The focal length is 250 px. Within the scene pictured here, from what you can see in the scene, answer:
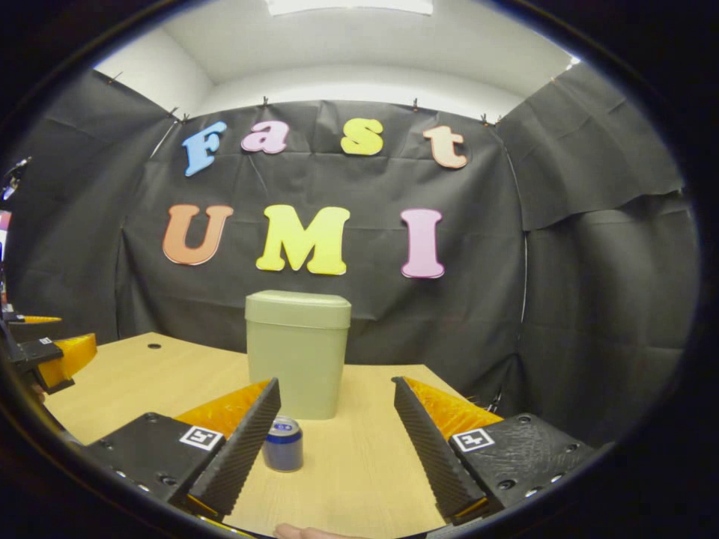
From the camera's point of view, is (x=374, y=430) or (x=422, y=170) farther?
(x=422, y=170)

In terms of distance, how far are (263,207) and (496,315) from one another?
1.063 metres

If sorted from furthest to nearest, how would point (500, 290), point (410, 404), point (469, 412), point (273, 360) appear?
1. point (500, 290)
2. point (273, 360)
3. point (410, 404)
4. point (469, 412)

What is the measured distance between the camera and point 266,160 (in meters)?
0.909

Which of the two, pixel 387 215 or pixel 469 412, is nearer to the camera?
pixel 469 412

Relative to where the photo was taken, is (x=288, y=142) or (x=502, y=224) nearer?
(x=502, y=224)

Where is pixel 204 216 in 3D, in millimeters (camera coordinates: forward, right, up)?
(833, -646, 262)

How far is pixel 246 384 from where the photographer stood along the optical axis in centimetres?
52.3

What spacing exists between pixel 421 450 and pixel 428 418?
2.0cm

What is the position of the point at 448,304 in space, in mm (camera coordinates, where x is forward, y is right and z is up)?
(859, 340, -147)

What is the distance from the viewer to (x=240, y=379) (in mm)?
547

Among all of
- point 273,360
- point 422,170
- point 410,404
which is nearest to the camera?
point 410,404

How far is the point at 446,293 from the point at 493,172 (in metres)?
0.667

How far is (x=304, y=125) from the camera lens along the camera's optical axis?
0.940 meters

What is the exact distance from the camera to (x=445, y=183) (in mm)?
898

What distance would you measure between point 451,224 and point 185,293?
1.098 m

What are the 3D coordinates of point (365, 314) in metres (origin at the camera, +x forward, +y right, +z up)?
(0.860, 0.025, -0.184)

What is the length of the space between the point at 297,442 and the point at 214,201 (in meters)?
1.015

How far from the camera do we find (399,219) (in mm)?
906

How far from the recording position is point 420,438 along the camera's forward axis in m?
0.085

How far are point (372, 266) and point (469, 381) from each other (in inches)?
26.88

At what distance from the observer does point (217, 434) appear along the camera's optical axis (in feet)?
0.187

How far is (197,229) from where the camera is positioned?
0.816 meters
